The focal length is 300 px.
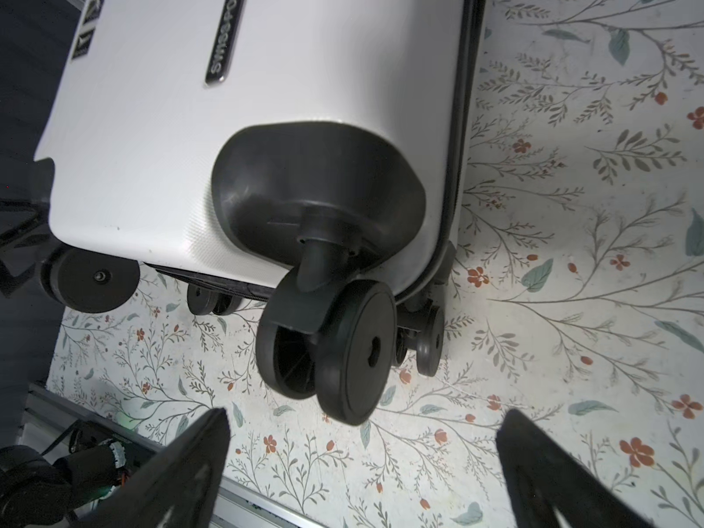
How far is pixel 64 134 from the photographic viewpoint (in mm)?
211

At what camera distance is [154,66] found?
169 mm

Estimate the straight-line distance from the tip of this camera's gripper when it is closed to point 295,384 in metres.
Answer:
0.049

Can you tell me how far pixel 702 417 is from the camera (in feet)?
0.659

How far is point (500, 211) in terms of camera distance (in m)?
0.279

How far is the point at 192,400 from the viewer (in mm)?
414

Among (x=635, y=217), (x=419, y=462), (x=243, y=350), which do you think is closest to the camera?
(x=635, y=217)

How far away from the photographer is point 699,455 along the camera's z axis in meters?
0.199

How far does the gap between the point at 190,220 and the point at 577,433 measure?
30.4 centimetres

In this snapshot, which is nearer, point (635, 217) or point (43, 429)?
point (635, 217)

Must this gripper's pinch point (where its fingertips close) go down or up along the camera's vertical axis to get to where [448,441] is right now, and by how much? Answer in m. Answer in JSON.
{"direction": "down", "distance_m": 0.103}

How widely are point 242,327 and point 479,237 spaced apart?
0.308 meters

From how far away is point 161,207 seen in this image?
14.2cm

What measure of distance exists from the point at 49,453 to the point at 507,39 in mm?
890

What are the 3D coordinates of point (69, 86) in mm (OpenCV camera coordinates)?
(-207, -123, 224)

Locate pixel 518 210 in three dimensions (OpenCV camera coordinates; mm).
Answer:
(157, -48, 272)

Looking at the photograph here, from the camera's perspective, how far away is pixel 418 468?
278 mm

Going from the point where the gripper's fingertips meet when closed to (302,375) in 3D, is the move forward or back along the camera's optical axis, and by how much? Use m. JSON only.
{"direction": "forward", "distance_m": 0.041}

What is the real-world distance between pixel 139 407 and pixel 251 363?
219mm

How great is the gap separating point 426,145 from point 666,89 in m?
0.262

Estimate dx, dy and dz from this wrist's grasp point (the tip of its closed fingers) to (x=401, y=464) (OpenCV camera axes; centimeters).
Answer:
(4.5, 13.1, 19.0)

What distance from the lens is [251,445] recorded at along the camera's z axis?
36.2 cm

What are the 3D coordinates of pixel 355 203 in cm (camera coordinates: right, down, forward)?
(0.1, -2.1, 11.1)

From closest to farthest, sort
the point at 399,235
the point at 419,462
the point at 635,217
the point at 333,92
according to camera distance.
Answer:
1. the point at 333,92
2. the point at 399,235
3. the point at 635,217
4. the point at 419,462

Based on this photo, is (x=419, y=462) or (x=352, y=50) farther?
(x=419, y=462)

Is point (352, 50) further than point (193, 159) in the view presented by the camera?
No

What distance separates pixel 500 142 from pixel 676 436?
10.15 inches
